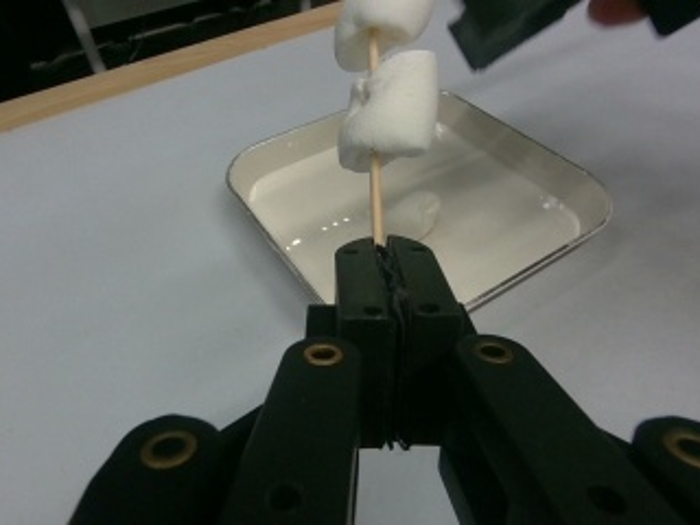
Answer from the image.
Prompt: Camera-to-spot at <451, 283> range? (in inches) Tell me briefly.
Response: Its depth is about 8.4 in.

Prompt: Camera-to-white square tray at <572, 187> range? (in inches) Tell me briefly.
Response: Its depth is about 9.4 in.

Prompt: Camera-to-spot at <1, 294> range? (in inches) Tell me briefly.
Response: Its depth is about 8.7 in.

